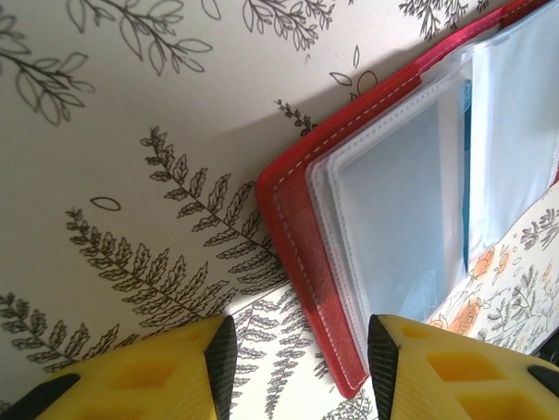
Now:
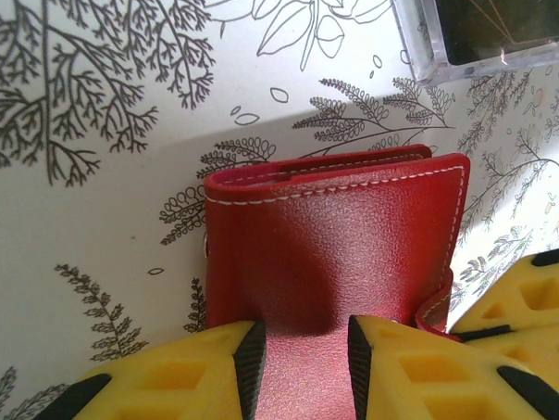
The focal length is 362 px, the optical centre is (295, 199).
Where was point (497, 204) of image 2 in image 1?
out of view
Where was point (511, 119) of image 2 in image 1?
out of view
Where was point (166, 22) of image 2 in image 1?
out of view
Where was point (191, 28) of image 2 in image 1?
out of view
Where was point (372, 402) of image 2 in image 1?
on the gripper
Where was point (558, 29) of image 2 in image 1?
out of view
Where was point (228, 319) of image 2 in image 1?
on the gripper
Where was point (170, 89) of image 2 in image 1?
out of view
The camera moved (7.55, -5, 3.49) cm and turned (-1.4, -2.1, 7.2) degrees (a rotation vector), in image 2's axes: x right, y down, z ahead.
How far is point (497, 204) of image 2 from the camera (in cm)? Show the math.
Same point in image 1: out of view, so can't triangulate
Depth ≈ 18.1 cm
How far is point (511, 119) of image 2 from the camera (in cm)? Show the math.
Same point in image 1: out of view, so can't triangulate
Depth ≈ 16.4 cm
